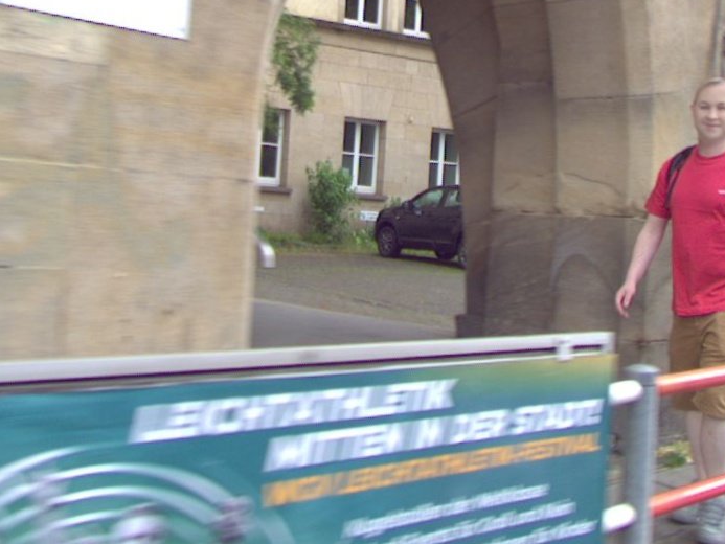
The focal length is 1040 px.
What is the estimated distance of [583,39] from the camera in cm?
553

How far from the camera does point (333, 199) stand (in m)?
23.0

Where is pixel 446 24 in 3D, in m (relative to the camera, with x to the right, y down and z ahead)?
(0.53, -1.54, 6.66)

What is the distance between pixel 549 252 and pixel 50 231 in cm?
342

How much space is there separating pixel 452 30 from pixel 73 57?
3.91 meters

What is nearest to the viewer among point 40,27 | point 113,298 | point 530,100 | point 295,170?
point 40,27

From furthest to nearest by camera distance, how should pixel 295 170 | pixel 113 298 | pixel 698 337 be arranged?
pixel 295 170 > pixel 698 337 > pixel 113 298

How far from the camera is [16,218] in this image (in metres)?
3.02

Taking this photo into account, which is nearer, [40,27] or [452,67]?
[40,27]

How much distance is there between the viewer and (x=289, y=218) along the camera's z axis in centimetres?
2344

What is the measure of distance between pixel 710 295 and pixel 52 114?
271 centimetres

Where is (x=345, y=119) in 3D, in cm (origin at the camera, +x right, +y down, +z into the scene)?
(-40, -344, 2404)

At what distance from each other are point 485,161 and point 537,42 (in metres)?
0.80

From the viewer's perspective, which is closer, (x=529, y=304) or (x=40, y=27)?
(x=40, y=27)

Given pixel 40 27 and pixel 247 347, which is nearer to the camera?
pixel 40 27

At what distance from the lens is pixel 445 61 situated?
667 cm

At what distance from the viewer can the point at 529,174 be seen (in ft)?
19.7

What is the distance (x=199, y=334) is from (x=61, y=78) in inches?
103

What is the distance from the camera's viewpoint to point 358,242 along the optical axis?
2301 centimetres

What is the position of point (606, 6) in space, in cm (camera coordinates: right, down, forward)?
(125, -132, 537)

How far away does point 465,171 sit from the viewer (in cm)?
653

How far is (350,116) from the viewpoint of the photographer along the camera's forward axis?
24.6m

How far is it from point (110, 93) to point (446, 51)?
3.78 m
